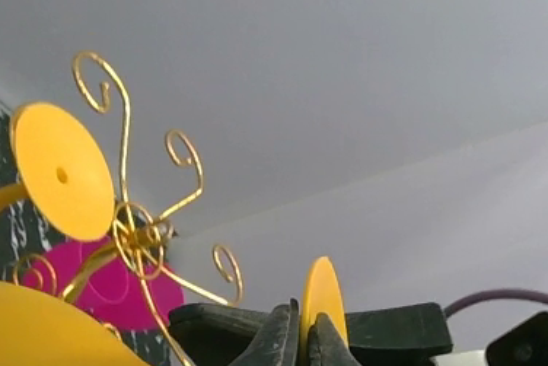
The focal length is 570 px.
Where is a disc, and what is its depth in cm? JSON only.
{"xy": [60, 158], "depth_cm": 29.9}
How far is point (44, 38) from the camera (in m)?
0.749
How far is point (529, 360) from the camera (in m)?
0.249
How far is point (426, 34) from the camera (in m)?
0.847
